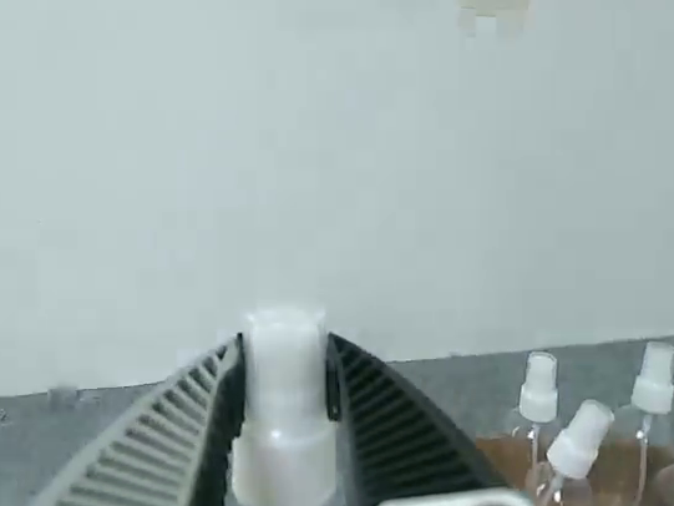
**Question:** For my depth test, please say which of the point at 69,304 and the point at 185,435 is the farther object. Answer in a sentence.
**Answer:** In terms of distance to the camera, between the point at 69,304 and the point at 185,435 the larger belongs to the point at 69,304.

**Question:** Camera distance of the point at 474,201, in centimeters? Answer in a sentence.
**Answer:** Relative to the camera, the point at 474,201 sits at a depth of 58.5 cm.

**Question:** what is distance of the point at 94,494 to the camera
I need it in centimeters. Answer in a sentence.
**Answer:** In this image, the depth of the point at 94,494 is roughly 7.9 cm.

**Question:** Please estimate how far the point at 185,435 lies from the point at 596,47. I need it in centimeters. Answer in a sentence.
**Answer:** The actual distance between the point at 185,435 and the point at 596,47 is close to 56.8 cm.

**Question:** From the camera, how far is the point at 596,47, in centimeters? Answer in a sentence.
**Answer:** Seen from the camera, the point at 596,47 lies at a depth of 54.1 cm.

